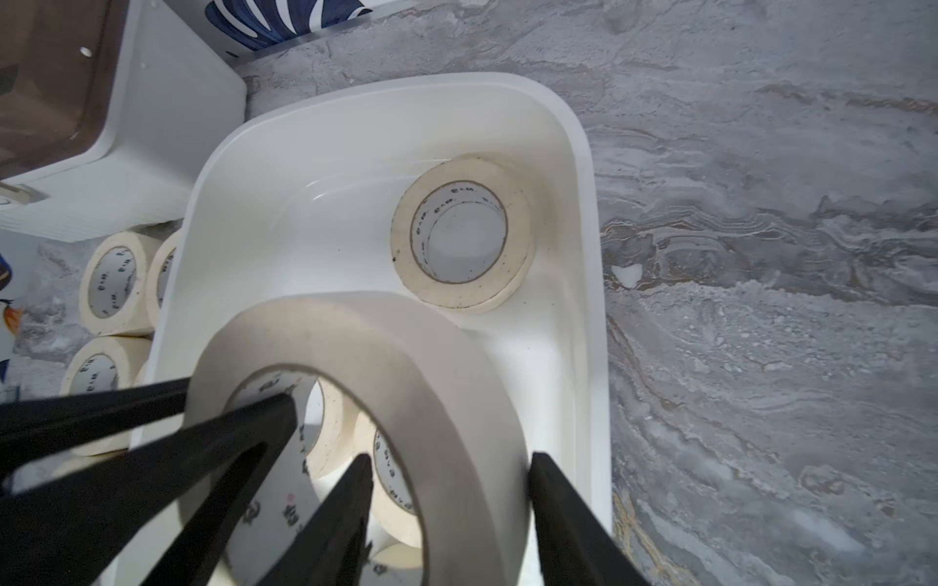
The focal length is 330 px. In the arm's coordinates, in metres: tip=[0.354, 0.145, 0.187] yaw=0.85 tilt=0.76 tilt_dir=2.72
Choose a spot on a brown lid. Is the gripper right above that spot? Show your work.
Brown lid: pixel (66, 29)
Going straight down, the gripper lands at: (456, 473)
Offset right in the picture ≈ -0.329 m
Offset up in the picture ≈ 0.274 m
Picture right, in the arm's axes = (cos(yaw), sin(yaw)) = (cos(0.85), sin(0.85)) = (0.660, 0.751)
Picture up, in the arm's axes = (-sin(yaw), cos(yaw)) = (-0.751, 0.660)
Move = offset right × picture right + offset up × picture up = -0.329 × (0.660, 0.751) + 0.274 × (-0.751, 0.660) = (-0.423, -0.066) m
New position = tip + move = (0.354, 0.145) + (-0.423, -0.066) = (-0.069, 0.079) m
Length of the move = √((-0.423)² + (-0.066)²) = 0.428 m
Lined up (within 0.02 m)? 0.428 ≥ 0.02, so no
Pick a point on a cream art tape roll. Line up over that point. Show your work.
Cream art tape roll: pixel (460, 226)
Going straight down, the gripper lands at: (456, 473)
Offset right in the picture ≈ -0.045 m
Offset up in the picture ≈ 0.152 m
Picture right, in the arm's axes = (cos(yaw), sin(yaw)) = (cos(0.85), sin(0.85)) = (0.660, 0.751)
Picture up, in the arm's axes = (-sin(yaw), cos(yaw)) = (-0.751, 0.660)
Move = offset right × picture right + offset up × picture up = -0.045 × (0.660, 0.751) + 0.152 × (-0.751, 0.660) = (-0.144, 0.067) m
New position = tip + move = (0.354, 0.145) + (-0.144, 0.067) = (0.210, 0.212) m
Length of the move = √((-0.144)² + 0.067²) = 0.159 m
Lined up to begin with (within 0.02 m)? 0.159 ≥ 0.02, so no
